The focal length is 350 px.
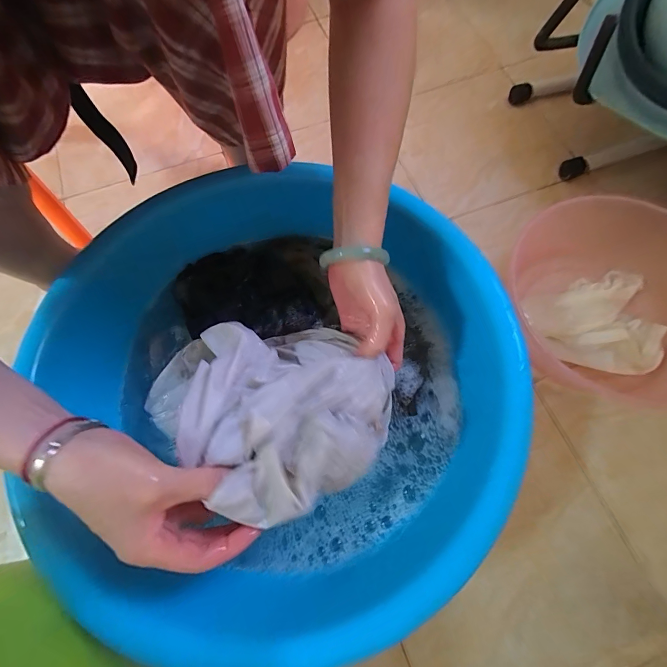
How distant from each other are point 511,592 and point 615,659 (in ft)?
0.401

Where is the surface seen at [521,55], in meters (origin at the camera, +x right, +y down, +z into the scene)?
(0.398, -0.586, 0.746)

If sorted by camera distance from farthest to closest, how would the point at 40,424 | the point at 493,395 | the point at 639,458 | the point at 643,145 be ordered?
the point at 643,145 → the point at 639,458 → the point at 493,395 → the point at 40,424

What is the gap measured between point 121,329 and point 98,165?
0.422 m

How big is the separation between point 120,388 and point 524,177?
741 millimetres

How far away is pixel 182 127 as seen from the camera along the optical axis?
0.680m

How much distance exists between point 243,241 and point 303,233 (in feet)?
0.281

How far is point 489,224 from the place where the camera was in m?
0.606

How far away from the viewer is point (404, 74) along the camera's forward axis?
0.293m

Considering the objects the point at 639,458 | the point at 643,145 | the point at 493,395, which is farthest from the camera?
the point at 643,145

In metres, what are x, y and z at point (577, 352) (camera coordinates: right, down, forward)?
(0.342, 0.028, 0.491)

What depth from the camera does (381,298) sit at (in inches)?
12.21

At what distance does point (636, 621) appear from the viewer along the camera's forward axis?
0.407 m

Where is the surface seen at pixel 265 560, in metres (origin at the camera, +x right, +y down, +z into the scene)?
(-0.073, 0.244, 0.374)

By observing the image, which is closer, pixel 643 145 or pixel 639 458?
pixel 639 458

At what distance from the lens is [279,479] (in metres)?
0.249

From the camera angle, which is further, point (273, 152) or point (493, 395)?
point (493, 395)

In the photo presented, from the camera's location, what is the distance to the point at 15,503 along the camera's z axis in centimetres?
30.3

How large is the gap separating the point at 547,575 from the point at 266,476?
410 mm

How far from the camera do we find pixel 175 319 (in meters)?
0.477

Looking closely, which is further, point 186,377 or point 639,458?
point 639,458

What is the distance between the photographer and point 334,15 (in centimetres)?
29.7

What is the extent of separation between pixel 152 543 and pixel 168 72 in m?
0.370
